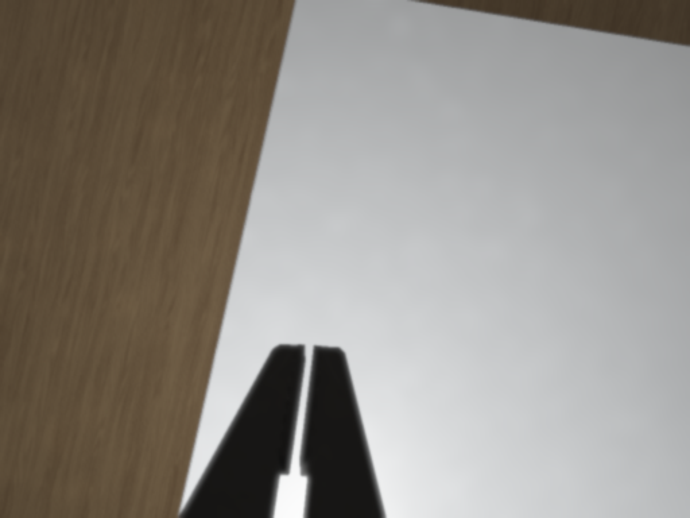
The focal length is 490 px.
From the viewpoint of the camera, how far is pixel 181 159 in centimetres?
118.9

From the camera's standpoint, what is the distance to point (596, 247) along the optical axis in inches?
11.76

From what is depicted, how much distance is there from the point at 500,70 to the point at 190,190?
1.00 metres

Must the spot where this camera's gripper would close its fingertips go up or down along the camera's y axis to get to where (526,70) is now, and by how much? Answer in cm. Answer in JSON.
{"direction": "up", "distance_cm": 13.5}

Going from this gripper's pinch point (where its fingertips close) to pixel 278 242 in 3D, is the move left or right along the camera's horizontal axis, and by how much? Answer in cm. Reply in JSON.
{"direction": "left", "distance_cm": 3.7}

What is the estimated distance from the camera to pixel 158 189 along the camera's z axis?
1.20 m

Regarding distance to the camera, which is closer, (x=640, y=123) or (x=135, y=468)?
(x=640, y=123)

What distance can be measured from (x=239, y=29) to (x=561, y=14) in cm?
74.1

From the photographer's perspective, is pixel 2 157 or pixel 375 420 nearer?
pixel 375 420

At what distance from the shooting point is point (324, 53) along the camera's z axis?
321 millimetres

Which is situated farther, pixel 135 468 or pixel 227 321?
pixel 135 468

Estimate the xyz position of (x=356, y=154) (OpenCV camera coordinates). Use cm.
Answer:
(0.7, -6.8, 31.7)

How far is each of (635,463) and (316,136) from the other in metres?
0.28

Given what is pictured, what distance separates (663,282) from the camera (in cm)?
29.4

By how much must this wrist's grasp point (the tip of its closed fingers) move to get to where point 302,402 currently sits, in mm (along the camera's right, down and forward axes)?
(-21, 76, 228)

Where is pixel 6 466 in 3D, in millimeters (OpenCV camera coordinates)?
(-858, 524, 1236)

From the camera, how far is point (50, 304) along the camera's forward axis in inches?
48.29

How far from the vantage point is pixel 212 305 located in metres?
1.18

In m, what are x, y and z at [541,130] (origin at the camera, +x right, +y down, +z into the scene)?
(0.122, -0.080, 0.303)

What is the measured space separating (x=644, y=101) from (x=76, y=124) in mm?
1285

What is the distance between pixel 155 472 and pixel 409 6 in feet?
3.99

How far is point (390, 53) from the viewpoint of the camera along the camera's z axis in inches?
12.42

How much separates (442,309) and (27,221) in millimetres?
1275

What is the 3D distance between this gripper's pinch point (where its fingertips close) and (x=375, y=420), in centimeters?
24.0

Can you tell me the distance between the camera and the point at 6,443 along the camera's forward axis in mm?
1237
